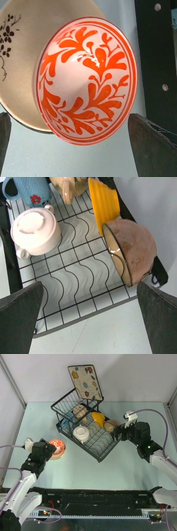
**Let me know the depth of pixel (x=97, y=171). Use inches. Roughly is fine. Spell it out.**
Twelve inches

**The cream round plate near (x=16, y=45) nearer to the lens than the red-patterned bowl near (x=85, y=79)? Return a boolean.**
True

**Give the depth of pixel (x=148, y=27) relative to the camera. Use inches. Roughly is fine. Spell it out.**
Eleven inches

**Tell me the distance from the viewpoint to pixel (x=66, y=34). Use inches. Roughly is fine. Spell it out.**
Eight inches

